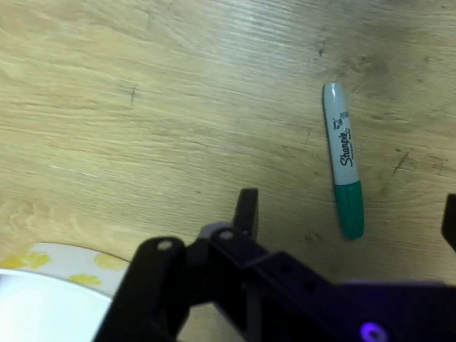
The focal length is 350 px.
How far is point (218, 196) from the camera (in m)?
0.315
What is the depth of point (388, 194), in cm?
31.6
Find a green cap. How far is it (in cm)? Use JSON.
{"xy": [348, 193], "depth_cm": 29.8}
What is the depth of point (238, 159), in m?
0.307
